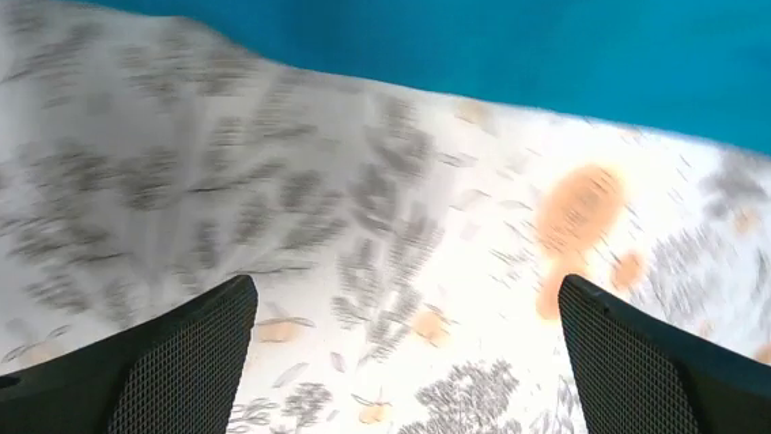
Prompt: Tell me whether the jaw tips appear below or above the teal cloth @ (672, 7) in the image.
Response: below

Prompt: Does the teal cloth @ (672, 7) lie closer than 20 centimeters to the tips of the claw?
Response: yes

